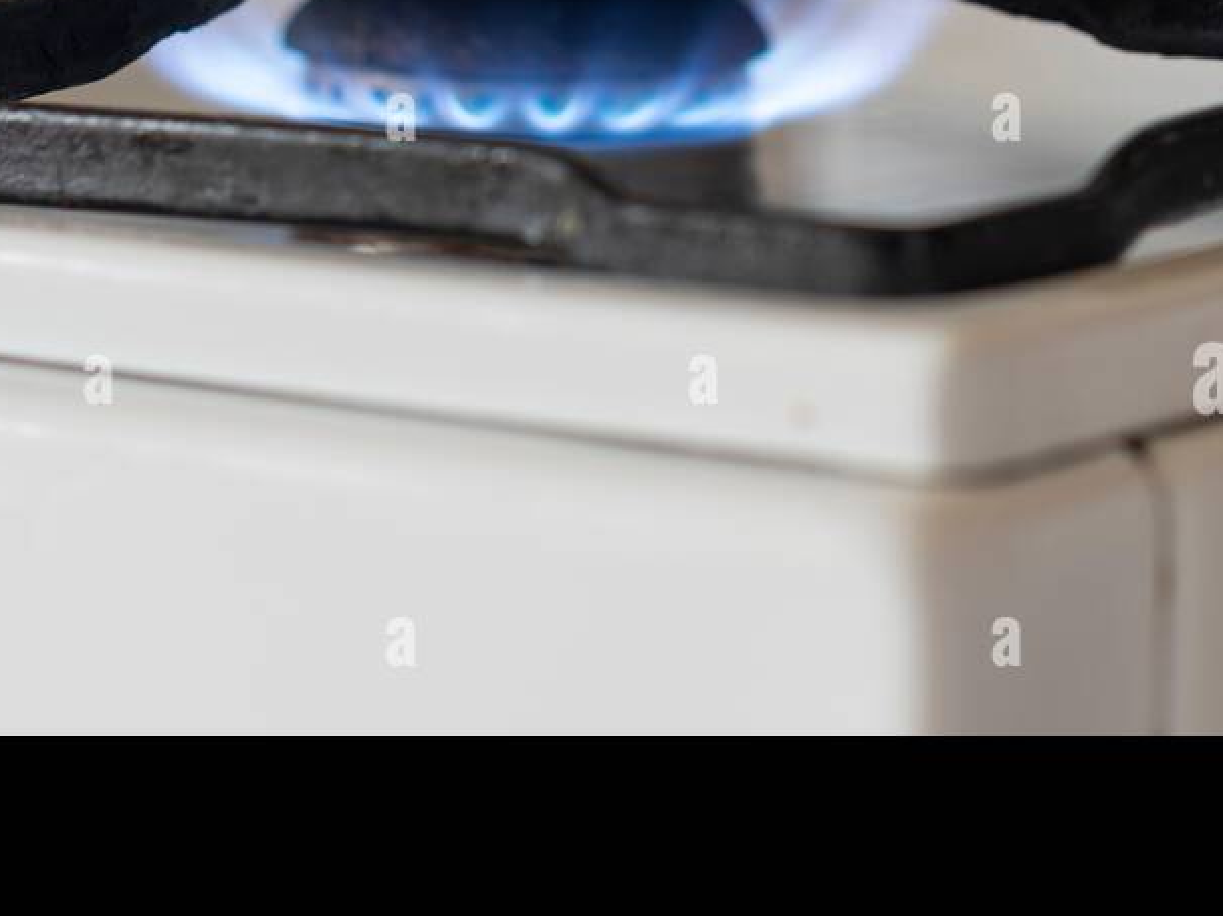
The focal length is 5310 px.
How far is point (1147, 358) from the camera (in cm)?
64.0
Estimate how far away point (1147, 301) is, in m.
0.64
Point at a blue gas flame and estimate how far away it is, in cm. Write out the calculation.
Location: (592, 91)
Opposite edges: (174, 83), (931, 27)
Size in pixels = √((931 - 174)² + (83 - 27)²) = 759 px
Actual size ≈ 11.1 cm
Distance = focal length × actual size / size in pixels = 5310 × 11.1 / 759 = 77.7 cm
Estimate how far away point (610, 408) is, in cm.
63.6
